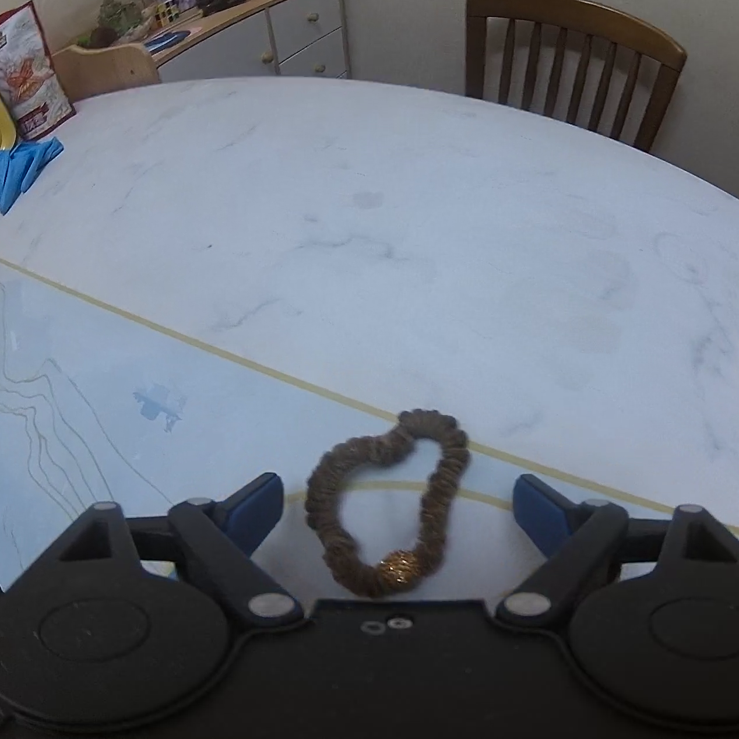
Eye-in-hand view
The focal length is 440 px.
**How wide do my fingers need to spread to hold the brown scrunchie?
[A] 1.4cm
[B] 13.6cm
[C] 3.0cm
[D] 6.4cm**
D

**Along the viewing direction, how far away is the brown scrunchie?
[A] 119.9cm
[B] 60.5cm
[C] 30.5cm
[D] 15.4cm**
D

